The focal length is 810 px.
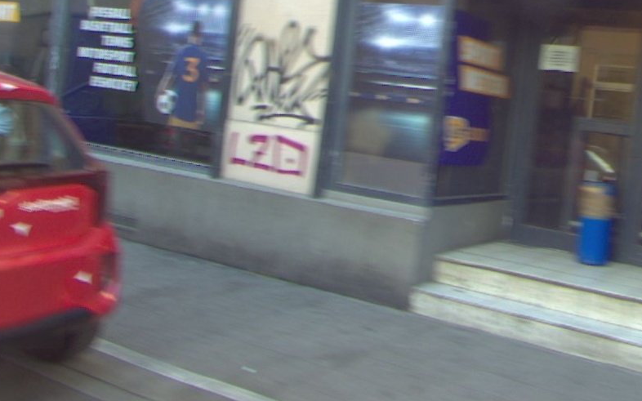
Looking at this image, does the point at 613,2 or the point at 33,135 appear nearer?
the point at 33,135

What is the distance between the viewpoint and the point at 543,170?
6993mm

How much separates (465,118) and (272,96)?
5.32ft

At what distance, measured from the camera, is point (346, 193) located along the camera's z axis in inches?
244

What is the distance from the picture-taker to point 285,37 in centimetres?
660

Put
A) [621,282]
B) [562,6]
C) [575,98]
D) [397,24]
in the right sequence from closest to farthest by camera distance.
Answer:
[621,282] → [397,24] → [562,6] → [575,98]

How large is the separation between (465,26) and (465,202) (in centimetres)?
132

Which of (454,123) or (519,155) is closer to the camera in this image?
(454,123)

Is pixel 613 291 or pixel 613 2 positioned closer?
pixel 613 291

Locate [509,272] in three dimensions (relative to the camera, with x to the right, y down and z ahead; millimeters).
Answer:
(1332, 493, 5605)

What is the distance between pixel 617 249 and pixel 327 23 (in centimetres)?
288

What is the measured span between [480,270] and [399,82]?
1463 mm

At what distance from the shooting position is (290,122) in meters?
6.58

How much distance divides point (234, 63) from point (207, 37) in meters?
0.49

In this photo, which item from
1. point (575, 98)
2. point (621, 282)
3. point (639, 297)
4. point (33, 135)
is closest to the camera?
point (33, 135)

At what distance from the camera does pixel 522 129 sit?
6720 mm

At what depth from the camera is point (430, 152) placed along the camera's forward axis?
19.0ft

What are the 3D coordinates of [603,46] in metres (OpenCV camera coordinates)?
(3.86, -2.02, 10.53)

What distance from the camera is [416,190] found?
5.92 m

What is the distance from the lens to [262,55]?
6783 millimetres

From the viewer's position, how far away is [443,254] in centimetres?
602

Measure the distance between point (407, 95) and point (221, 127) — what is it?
1749 mm

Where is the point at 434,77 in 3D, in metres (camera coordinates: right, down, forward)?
(0.82, -0.85, 5.74)
